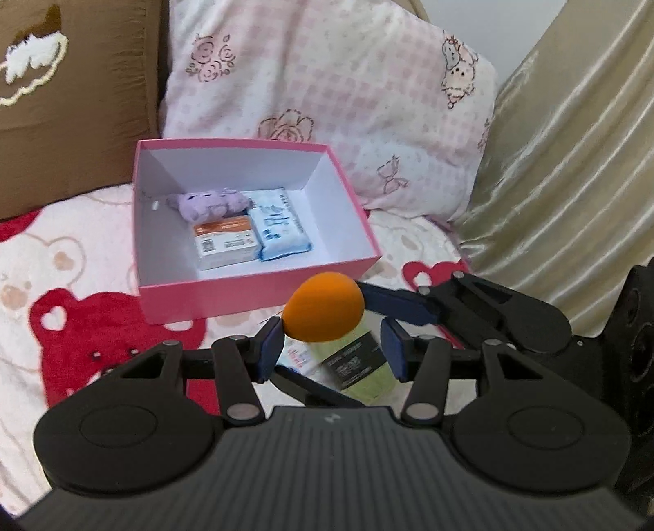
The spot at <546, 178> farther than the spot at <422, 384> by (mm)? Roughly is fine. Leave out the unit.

646

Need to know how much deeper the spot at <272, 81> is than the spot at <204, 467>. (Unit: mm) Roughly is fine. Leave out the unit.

334

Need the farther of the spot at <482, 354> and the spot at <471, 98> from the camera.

spot at <471, 98>

